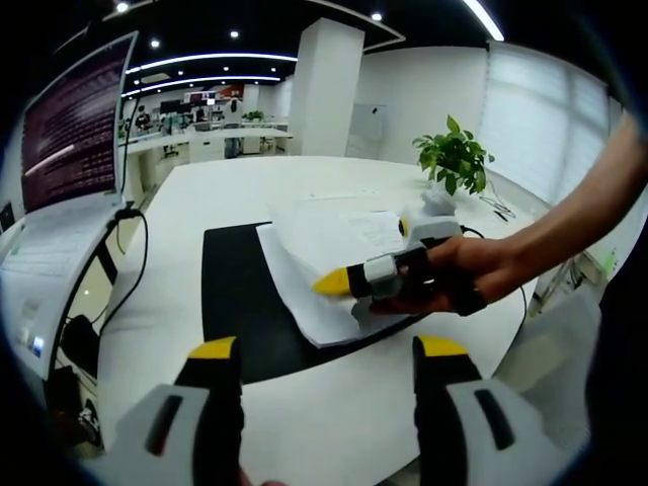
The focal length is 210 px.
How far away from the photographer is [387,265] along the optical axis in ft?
0.69

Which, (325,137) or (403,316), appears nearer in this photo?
(403,316)

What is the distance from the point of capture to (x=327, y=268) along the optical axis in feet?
1.12

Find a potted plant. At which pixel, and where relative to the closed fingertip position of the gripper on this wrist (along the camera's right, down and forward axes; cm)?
(456, 157), offset (57.7, -44.0, 65.6)

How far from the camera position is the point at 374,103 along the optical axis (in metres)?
2.98

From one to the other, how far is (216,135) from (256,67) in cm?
544.7

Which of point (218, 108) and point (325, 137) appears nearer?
point (325, 137)

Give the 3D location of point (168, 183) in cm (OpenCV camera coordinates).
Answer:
(-58.1, -21.8, 60.9)

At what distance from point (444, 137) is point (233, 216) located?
93.0 cm

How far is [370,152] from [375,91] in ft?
3.70

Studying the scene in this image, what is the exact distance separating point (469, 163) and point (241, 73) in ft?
24.64

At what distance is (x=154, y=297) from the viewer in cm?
23.2

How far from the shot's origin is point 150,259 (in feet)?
0.96

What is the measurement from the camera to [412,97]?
2.39 meters

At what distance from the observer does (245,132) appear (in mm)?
2319

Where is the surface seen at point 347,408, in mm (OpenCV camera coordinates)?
(22, 166, 166)

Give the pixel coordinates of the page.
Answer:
(324,238)

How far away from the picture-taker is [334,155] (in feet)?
10.12

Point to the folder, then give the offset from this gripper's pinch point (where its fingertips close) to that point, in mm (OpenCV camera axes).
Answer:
(227, 294), offset (-142, 13, 155)
